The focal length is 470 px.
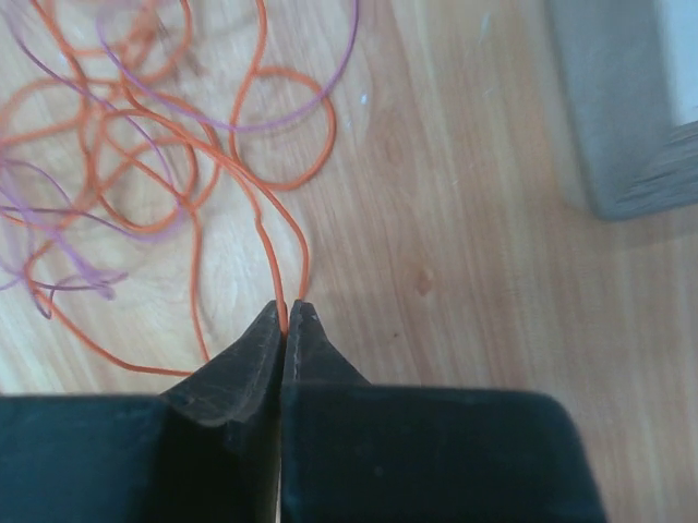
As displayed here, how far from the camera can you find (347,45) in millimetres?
145

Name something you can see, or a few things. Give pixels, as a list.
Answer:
- orange cable (272,252)

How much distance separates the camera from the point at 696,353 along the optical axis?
0.162 m

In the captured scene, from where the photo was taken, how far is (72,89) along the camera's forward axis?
0.512 ft

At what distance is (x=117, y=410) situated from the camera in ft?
0.103

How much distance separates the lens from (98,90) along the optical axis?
0.510 ft

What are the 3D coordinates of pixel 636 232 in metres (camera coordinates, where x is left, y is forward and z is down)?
(-0.088, 0.153, -0.009)

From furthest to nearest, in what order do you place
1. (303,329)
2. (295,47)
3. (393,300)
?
(393,300)
(295,47)
(303,329)

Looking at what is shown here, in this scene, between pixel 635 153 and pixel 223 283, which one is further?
pixel 223 283

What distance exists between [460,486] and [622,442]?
175 millimetres

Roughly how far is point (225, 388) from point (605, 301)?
0.133 meters

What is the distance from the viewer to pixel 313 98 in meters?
0.150

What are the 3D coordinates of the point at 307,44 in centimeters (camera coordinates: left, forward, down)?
(1.4, 14.6, -6.9)

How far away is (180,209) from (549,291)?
13.0 cm

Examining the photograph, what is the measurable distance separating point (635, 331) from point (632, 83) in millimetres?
82

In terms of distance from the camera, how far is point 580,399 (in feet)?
0.559

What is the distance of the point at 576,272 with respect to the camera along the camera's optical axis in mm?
158

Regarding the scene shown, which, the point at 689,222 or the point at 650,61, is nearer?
the point at 650,61
